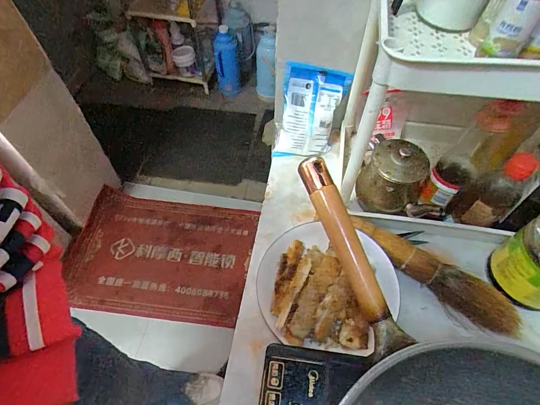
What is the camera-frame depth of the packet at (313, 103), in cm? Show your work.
Edge pixels: (320, 66), (302, 155)
Real size parallel to the image plane ≈ 16.5 cm
Size in pixels = √((320 - 302)² + (155 - 66)²) = 91 px
Focal length ≈ 330 px
Distance = focal length · real size / size in pixels = 330 · 16.5 / 91 = 59.8 cm
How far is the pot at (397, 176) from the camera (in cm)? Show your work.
Edge pixels: (357, 175), (428, 175)
Real size parallel to the image plane ≈ 11.0 cm
Size in pixels = 428 - 357 = 71 px
Distance = focal length · real size / size in pixels = 330 · 11.0 / 71 = 51.1 cm
